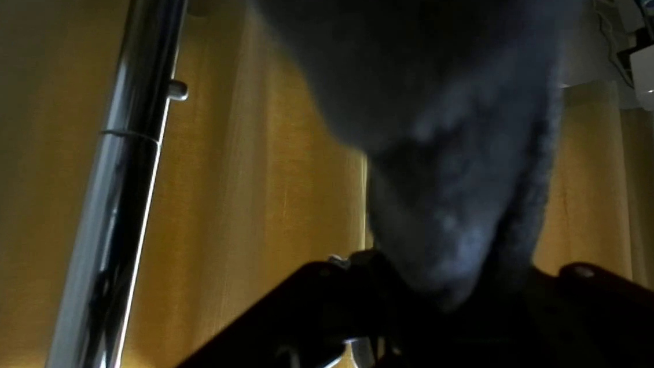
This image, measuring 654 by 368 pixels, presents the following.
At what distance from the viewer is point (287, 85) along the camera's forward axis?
1.094 metres

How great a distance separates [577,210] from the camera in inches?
45.35

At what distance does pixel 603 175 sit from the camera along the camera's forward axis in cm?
116.2

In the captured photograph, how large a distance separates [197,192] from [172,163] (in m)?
0.086

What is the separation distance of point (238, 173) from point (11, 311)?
1.642ft

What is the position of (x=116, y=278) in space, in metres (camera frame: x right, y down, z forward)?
(-0.085, 0.038, 0.175)

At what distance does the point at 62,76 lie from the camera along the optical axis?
38.49 inches

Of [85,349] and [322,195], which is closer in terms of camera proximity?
[85,349]

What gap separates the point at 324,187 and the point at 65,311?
88.8 centimetres

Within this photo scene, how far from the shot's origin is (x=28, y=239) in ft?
2.842

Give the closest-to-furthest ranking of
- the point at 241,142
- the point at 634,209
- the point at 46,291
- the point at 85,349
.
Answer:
the point at 85,349
the point at 46,291
the point at 241,142
the point at 634,209

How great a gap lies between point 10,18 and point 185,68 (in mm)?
369

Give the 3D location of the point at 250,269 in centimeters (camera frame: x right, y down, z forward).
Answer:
(-17.0, 19.3, 95.5)

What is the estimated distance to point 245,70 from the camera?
3.430ft

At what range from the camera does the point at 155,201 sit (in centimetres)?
93.9

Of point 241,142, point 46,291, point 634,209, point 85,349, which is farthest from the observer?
point 634,209

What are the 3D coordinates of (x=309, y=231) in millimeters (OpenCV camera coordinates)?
(-42, 113, 1010)

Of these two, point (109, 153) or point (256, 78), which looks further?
point (256, 78)

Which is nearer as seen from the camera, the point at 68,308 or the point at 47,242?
the point at 68,308

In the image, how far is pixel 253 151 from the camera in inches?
39.85

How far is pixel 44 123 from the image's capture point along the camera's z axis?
3.078 feet

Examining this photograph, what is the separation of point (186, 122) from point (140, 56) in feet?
2.790

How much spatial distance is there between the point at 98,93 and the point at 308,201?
21.03 inches
